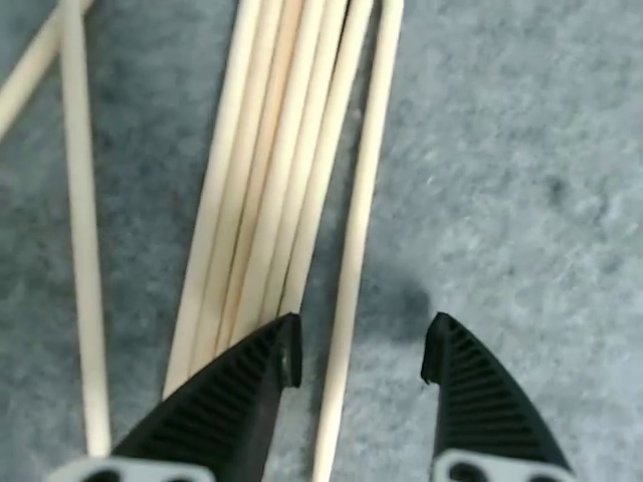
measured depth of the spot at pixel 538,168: 13 cm
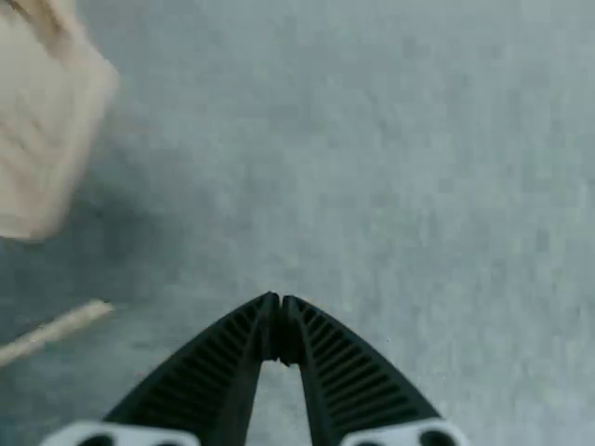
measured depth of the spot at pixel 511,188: 30 cm
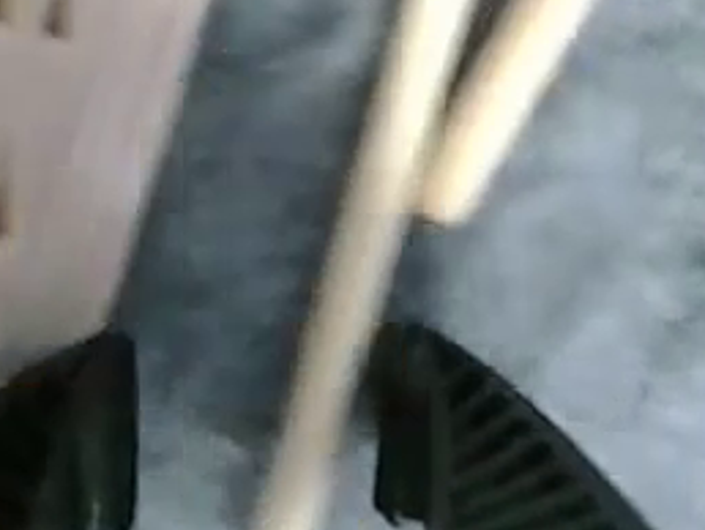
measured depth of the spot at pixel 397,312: 13 cm
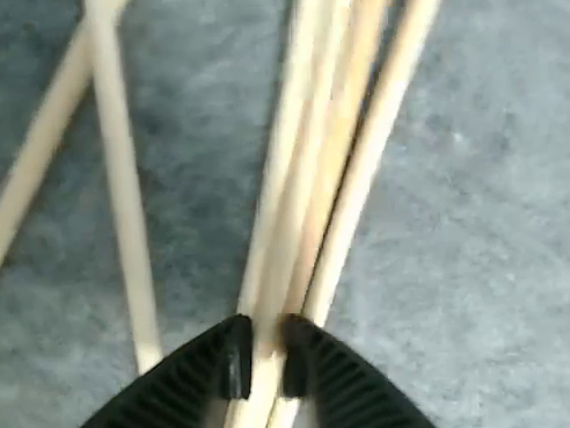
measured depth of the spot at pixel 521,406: 12 cm
